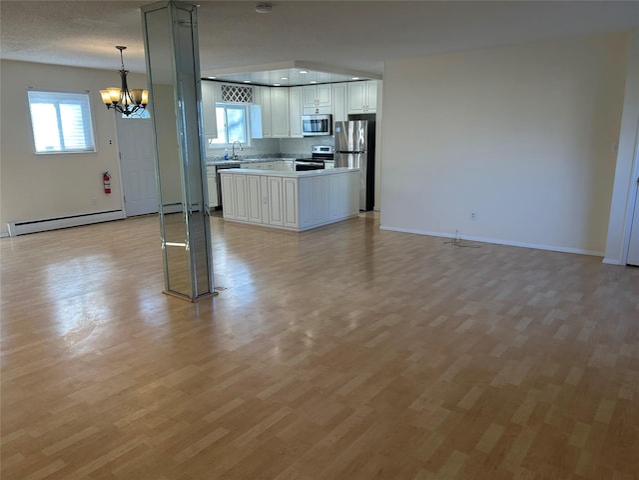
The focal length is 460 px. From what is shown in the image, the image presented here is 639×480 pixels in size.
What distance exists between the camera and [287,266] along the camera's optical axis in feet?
16.7

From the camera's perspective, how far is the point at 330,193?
7.30 m

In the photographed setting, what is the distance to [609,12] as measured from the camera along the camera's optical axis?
3945 mm

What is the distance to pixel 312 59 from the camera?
6148 millimetres

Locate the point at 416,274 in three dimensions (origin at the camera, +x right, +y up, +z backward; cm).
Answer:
(101, -36, -477)

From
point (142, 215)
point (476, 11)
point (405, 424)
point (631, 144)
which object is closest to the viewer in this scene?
point (405, 424)

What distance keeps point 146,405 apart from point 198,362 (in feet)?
1.69

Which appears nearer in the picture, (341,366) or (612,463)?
(612,463)

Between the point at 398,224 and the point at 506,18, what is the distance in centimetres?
335

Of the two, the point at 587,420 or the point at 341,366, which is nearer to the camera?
the point at 587,420

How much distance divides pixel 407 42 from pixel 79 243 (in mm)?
4946

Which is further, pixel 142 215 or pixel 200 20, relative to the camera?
pixel 142 215

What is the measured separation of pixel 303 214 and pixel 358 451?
490 centimetres

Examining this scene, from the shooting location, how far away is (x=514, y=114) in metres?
5.64

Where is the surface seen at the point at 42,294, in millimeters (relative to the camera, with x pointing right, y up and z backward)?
(-2578, -506, -4277)

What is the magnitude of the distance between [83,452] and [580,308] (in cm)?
369

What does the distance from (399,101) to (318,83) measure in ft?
10.5

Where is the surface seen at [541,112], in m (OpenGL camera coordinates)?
(2.64, 1.51, -5.46)

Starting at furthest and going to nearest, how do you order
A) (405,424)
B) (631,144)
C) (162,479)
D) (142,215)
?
(142,215), (631,144), (405,424), (162,479)

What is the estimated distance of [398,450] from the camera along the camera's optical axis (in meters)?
2.14

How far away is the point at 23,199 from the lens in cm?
677

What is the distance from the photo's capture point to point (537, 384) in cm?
269

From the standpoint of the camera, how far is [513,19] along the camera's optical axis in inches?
162
